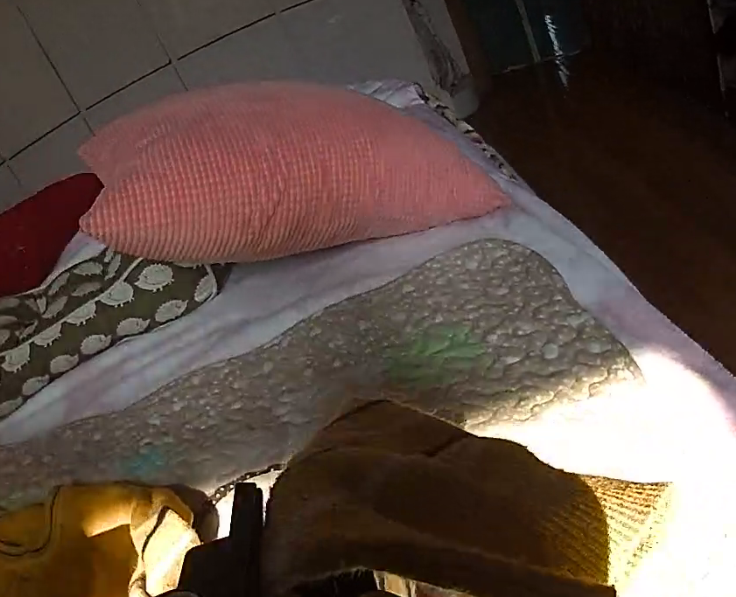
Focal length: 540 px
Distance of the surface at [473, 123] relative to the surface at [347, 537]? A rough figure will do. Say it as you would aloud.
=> two hundred thirty-eight centimetres
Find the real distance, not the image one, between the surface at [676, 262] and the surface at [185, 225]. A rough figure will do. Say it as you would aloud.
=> one hundred twenty-two centimetres
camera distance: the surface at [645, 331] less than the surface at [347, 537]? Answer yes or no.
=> no
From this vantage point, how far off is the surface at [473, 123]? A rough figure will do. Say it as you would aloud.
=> two hundred twenty-eight centimetres
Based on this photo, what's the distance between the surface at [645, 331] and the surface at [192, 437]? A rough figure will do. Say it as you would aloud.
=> thirty-seven centimetres
